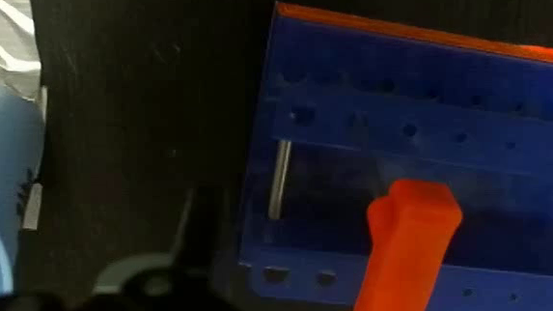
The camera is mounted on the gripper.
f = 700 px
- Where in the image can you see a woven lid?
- I don't see the woven lid anywhere in the frame.
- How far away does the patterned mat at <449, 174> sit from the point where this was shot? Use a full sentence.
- I don't see the patterned mat anywhere in the frame.
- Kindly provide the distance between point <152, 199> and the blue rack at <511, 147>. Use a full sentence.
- The estimated distance from the blue rack at <511, 147> to point <152, 199> is 182 mm.
